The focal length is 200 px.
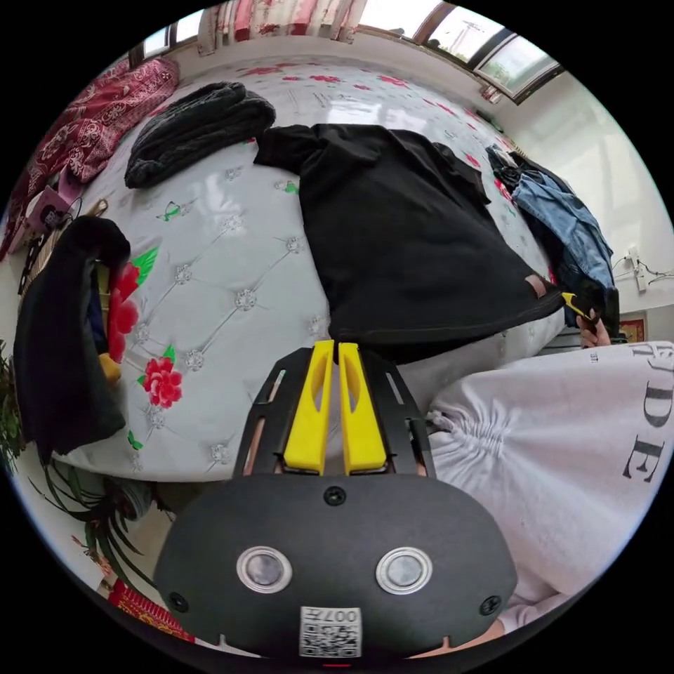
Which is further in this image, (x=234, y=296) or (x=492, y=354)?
(x=492, y=354)

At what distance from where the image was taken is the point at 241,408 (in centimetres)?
31.5

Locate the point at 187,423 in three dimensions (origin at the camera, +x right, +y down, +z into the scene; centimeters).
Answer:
(-28.7, 15.1, 28.9)

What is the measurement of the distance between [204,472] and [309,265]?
0.47 m

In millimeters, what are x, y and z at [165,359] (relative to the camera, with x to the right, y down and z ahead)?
(-337, 31, 292)

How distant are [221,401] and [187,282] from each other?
241 mm

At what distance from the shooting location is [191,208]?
314 millimetres

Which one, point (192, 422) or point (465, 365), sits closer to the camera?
point (192, 422)

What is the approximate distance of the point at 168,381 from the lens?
0.29 meters

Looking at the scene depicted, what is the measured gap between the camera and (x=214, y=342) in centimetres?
31.8

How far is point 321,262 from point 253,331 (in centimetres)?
18.3

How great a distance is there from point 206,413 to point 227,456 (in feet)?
0.29

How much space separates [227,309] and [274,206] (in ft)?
0.81

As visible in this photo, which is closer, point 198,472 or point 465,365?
point 198,472

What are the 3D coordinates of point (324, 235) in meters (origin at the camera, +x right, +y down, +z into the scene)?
(-0.031, -0.212, 0.355)

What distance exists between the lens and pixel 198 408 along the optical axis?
298 mm

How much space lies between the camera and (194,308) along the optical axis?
0.31 m

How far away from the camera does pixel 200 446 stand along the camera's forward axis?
29.0 cm

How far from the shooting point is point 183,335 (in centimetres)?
30.4

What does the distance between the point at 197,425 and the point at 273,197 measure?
0.50 metres

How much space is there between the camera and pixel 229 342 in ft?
1.06
